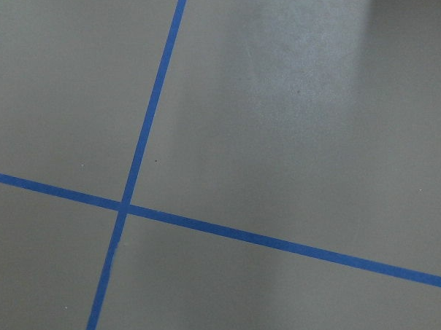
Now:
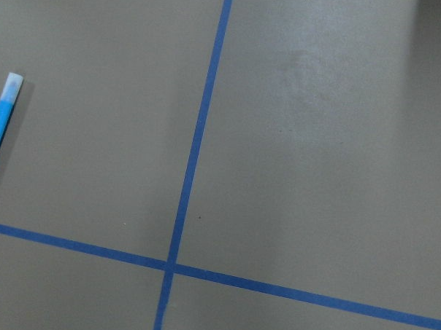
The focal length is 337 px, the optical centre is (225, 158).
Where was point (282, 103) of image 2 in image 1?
[243, 52]
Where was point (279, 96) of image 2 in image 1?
[240, 45]
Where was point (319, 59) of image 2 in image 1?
[281, 11]
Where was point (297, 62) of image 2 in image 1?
[260, 13]
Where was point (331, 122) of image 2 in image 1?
[289, 71]
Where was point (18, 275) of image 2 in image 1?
out of view
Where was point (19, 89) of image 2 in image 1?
out of view
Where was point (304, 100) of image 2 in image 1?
[264, 49]
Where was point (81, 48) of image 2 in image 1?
out of view
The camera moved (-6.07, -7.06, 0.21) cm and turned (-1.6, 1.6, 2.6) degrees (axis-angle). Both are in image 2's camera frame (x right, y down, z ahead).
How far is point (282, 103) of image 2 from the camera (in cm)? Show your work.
In image 1: (243, 52)
Lens distortion: small
Corrected for the turn = (243, 52) rotated by (1.6, -1.6, -2.6) degrees = (229, 41)
Parallax in y = 41 - 103 = -62 px
Pixels from centre = 41 - 158 = -117 px
Depth = (focal length * move down - pixels from centre * move ahead) / parallax = (337 * (-7.06) - (-117) * 0.21) / (-62) = (-2379.22 - (-24.57)) / (-62) = -2354.65 / (-62) = 38.0 cm
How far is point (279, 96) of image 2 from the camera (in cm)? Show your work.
In image 1: (240, 45)
Lens distortion: small
Corrected for the turn = (240, 45) rotated by (1.6, -1.6, -2.6) degrees = (225, 34)
Parallax in y = 34 - 96 = -62 px
Pixels from centre = 34 - 158 = -124 px
Depth = (focal length * move down - pixels from centre * move ahead) / parallax = (337 * (-7.06) - (-124) * 0.21) / (-62) = (-2379.22 - (-26.04)) / (-62) = -2353.18 / (-62) = 38.0 cm
